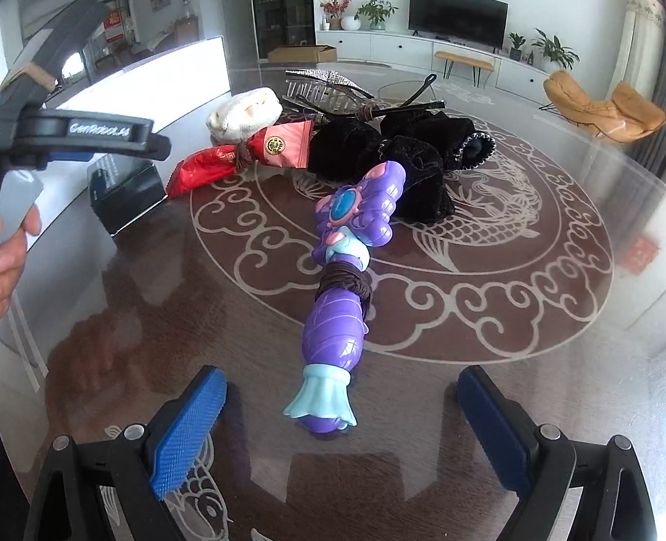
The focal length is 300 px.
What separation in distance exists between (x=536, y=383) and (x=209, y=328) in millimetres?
158

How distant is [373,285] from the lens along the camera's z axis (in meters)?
0.147

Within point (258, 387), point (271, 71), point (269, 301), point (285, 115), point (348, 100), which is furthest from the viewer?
point (271, 71)

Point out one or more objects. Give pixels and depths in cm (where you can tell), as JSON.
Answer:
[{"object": "red packet", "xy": [214, 165], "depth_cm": 20.1}, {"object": "brown glass-topped table", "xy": [504, 292]}, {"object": "purple toy wand", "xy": [333, 330], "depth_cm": 10.2}]

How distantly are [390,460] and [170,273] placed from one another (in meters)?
0.150

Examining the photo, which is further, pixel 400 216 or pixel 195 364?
pixel 400 216

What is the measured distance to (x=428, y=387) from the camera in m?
0.112

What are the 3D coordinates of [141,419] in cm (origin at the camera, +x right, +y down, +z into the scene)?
(-8.8, 6.7, 10.3)

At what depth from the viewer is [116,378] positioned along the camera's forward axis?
115 mm

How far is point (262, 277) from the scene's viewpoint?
15.2 cm

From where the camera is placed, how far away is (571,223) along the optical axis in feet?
0.585

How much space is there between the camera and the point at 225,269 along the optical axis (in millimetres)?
157

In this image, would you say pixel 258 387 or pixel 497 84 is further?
pixel 497 84

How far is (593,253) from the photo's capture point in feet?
0.519

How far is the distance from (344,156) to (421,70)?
277.2 cm

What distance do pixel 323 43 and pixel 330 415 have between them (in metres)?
3.306

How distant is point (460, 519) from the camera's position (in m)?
0.075

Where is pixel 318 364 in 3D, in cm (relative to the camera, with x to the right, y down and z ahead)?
(-0.5, 3.2, 9.8)
